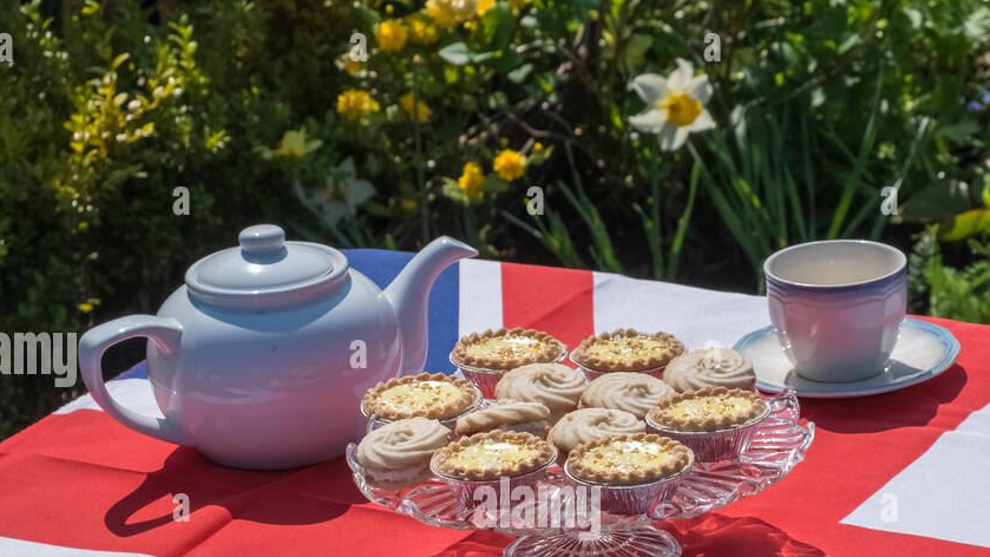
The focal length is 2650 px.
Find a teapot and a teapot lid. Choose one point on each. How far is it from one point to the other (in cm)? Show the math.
Teapot: pixel (271, 351), depth: about 164.4 cm
Teapot lid: pixel (266, 270), depth: about 167.0 cm
Gap across the image: about 5.3 cm
Depth gap = 167.0 - 164.4 = 2.6 cm
Straight-line distance = sqrt(gap across the image^2 + depth gap^2) = sqrt(5.3^2 + 2.6^2) = 5.9 cm
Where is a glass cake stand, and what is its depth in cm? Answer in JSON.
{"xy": [594, 536], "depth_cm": 156.2}
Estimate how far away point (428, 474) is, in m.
1.526
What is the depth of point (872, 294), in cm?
171.6
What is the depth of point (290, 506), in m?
1.658
